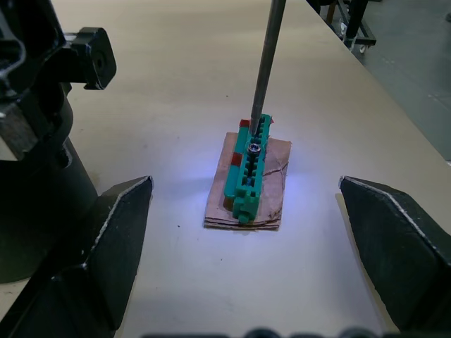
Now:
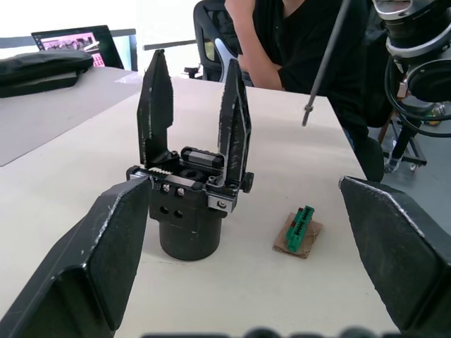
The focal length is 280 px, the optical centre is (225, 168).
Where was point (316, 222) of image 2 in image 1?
[278, 141]
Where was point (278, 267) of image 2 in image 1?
[219, 260]
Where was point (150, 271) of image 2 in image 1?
out of view
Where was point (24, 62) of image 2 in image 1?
out of view
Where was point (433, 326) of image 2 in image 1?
on the gripper
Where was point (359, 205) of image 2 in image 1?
on the gripper
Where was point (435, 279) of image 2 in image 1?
on the gripper
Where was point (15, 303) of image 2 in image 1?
on the gripper
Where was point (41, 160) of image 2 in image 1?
out of view
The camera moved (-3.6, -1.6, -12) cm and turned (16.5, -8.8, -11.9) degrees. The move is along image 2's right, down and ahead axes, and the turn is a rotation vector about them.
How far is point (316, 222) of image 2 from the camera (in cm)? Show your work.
In image 1: (278, 141)
Lens distortion: small
Without the rotation = (278, 141) rotated by (-16.5, 8.8, 11.9) degrees = (322, 240)
Shift in y = 240 - 222 = 18 px
Pixels from centre = 240 - 168 = 72 px
Depth = (focal length * move down - pixels from centre * move ahead) / shift = (280 * (-1.6) - 72 * (-12)) / 18 = (-448 - (-864)) / 18 = 416 / 18 = 23.1 cm
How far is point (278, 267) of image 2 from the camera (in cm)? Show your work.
In image 1: (219, 260)
Lens distortion: small
Without the rotation = (219, 260) rotated by (-16.5, 8.8, 11.9) degrees = (233, 363)
Shift in y = 363 - 267 = 96 px
Pixels from centre = 363 - 168 = 195 px
Depth = (focal length * move down - pixels from centre * move ahead) / shift = (280 * (-1.6) - 195 * (-12)) / 96 = (-448 - (-2340)) / 96 = 1892 / 96 = 19.7 cm
